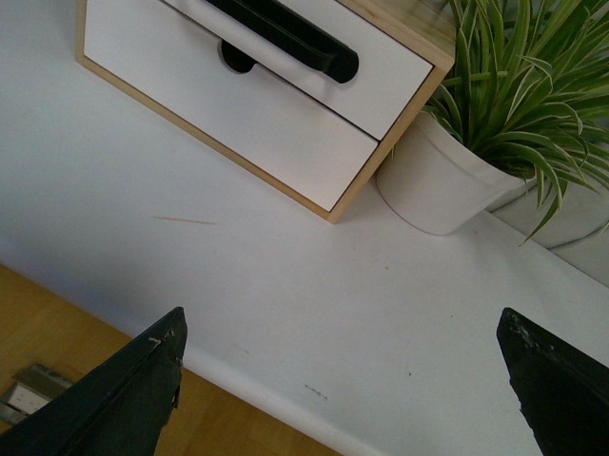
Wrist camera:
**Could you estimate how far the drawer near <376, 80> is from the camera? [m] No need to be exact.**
0.32

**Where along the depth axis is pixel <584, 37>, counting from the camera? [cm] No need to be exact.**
36

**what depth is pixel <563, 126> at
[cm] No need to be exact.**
41

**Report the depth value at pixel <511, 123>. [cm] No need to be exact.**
41

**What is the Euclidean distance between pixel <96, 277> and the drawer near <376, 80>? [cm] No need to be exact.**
27

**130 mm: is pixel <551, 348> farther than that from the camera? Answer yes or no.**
No.

